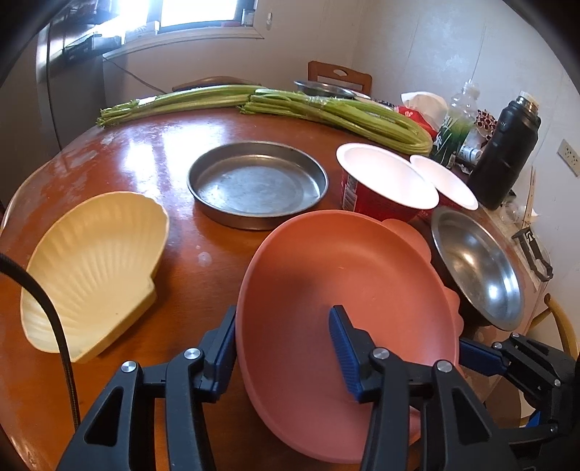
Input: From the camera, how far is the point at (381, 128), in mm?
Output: 350mm
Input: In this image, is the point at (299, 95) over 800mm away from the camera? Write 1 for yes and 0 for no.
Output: 0
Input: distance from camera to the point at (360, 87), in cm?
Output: 101.6cm
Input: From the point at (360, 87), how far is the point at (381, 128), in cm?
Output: 104.3cm
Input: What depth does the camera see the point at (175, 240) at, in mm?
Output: 164mm
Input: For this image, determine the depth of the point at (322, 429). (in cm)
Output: 8.3cm
